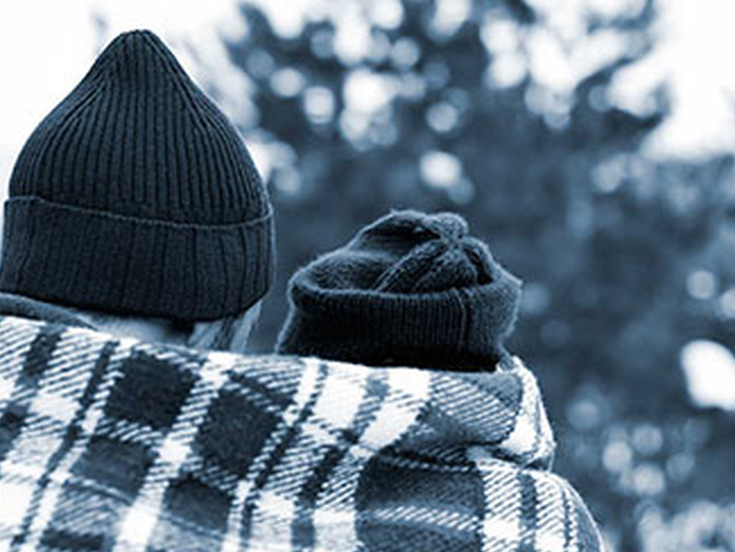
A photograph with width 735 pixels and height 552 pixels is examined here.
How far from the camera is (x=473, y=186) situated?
5.75m

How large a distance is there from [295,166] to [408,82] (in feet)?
2.41

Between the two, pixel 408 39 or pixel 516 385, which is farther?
pixel 408 39

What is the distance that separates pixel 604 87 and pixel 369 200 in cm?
145

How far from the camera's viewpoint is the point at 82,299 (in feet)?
4.43

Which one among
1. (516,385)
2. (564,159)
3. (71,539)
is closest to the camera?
(71,539)

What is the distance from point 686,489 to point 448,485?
196 inches

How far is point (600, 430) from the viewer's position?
596 cm

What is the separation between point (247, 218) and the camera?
4.77 feet

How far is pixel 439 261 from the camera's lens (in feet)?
4.73

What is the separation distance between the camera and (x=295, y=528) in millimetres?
1180

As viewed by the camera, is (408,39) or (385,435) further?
(408,39)

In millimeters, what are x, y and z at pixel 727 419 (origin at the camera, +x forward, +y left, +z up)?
(5957, -1835, -738)

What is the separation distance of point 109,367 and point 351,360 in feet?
1.16

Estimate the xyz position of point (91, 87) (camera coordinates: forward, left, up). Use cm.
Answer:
(144, 35, 24)

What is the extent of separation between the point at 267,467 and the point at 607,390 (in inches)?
196

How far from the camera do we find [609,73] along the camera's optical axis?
612 cm

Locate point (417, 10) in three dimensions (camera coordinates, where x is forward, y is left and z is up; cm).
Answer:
(599, -25, 136)

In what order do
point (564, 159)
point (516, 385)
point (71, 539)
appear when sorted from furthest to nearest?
point (564, 159), point (516, 385), point (71, 539)

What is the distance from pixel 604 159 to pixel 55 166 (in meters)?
4.98

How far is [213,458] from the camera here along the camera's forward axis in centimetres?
117

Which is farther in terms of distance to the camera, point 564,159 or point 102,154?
point 564,159

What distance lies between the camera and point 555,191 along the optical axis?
5.75 m
